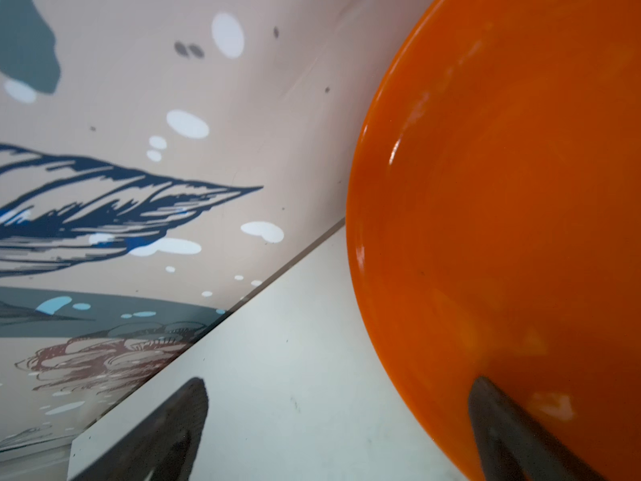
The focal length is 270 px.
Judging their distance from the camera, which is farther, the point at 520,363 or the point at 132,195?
the point at 132,195

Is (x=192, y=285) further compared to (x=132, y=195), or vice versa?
(x=192, y=285)

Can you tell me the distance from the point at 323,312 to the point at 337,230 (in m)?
0.048

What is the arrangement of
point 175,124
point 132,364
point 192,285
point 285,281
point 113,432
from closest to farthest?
point 175,124
point 285,281
point 192,285
point 132,364
point 113,432

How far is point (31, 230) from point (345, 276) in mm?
158

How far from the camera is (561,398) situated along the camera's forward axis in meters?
0.076

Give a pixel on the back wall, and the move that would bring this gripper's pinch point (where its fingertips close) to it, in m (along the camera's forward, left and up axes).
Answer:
(247,124), offset (0.024, 0.037, 0.096)

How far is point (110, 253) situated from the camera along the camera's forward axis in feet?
0.558

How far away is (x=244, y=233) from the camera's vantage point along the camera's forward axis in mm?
178

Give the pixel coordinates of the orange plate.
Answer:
[538, 208]

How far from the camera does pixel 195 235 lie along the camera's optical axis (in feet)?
0.563

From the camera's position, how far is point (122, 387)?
0.402 m

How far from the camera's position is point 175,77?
0.325ft

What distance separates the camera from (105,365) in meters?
0.319

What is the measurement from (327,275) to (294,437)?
89 mm

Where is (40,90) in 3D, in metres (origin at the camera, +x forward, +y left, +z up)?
(0.095, 0.092, 0.046)

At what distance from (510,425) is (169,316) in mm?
262

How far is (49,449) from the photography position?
1.887 feet

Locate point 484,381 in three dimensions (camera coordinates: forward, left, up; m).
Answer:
(0.087, -0.055, -0.044)
